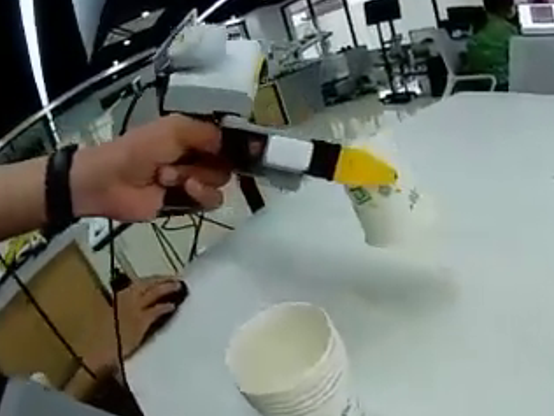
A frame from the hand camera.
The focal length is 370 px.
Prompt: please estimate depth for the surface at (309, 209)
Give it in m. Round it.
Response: 0.65

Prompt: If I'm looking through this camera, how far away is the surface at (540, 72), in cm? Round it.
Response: 84

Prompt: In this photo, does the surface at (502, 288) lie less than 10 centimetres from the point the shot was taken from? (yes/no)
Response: no

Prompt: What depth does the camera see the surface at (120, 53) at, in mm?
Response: 5314

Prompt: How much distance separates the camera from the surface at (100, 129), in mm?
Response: 5362

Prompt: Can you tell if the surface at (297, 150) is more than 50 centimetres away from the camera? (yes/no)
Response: no

